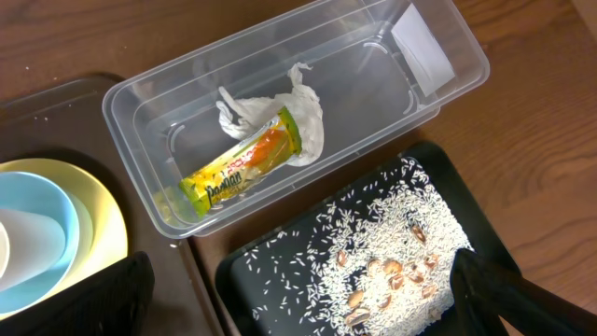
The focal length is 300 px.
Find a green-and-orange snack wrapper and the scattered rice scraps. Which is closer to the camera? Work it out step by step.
Green-and-orange snack wrapper: at (244, 163), depth ≈ 30.7 cm
Scattered rice scraps: at (392, 232), depth ≈ 34.0 cm
Comparison: 30.7 < 34.0
Closer to the camera: green-and-orange snack wrapper
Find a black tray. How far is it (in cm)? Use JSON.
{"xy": [244, 271], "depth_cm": 31.9}
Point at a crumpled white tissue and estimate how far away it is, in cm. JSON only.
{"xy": [303, 111], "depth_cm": 31.1}
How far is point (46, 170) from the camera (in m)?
0.301
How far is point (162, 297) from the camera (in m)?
0.306
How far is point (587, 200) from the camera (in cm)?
37.5
